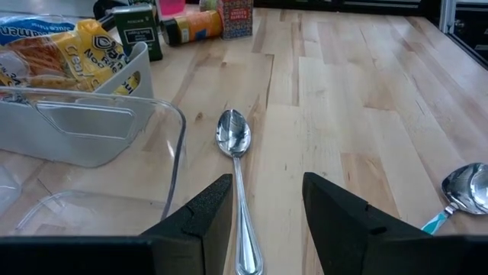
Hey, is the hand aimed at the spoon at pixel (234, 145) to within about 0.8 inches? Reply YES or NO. NO
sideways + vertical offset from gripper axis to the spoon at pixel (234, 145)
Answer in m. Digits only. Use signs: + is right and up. -0.023, -0.040
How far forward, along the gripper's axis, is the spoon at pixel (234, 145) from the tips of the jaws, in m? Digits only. 0.149
